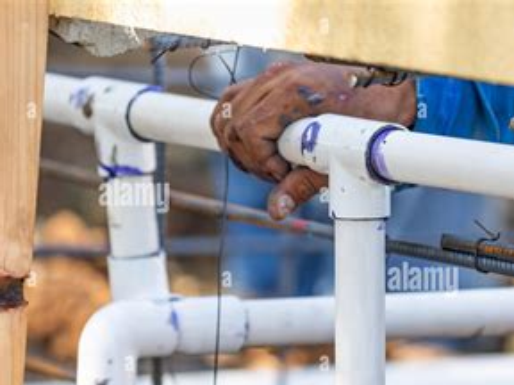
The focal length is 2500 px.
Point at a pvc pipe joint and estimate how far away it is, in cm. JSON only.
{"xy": [343, 161], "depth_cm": 169.6}
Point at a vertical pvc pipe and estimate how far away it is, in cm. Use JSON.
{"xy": [359, 369], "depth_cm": 168.2}
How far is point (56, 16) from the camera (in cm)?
169.5
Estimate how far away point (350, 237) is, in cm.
167.4
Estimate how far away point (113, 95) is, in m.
2.228
